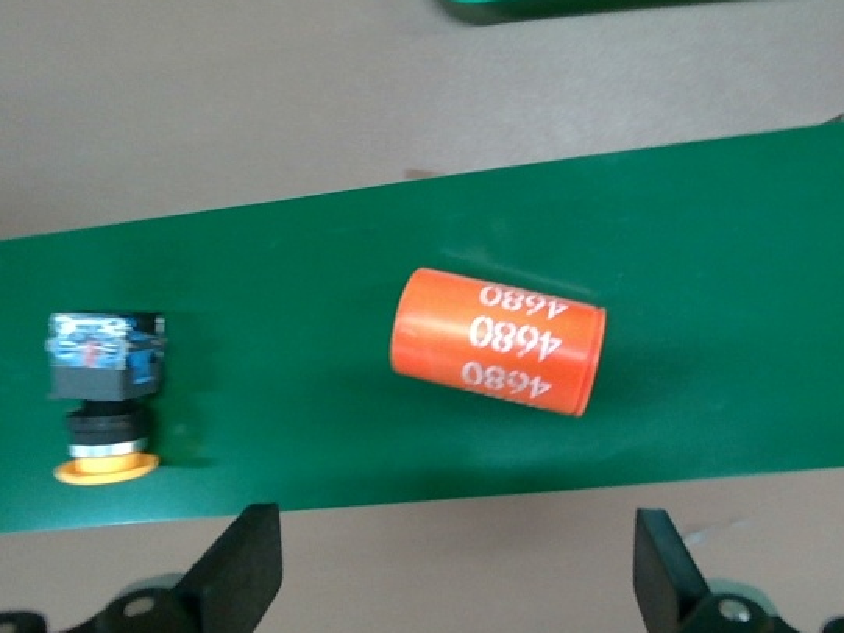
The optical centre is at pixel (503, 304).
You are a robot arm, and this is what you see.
Query: Give me the position of the cylinder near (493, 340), taking the gripper's closed fingertip point as the reference, in centimetres along the camera axes (x forward, y left, z up).
Result: (4.3, -0.8, 4.8)
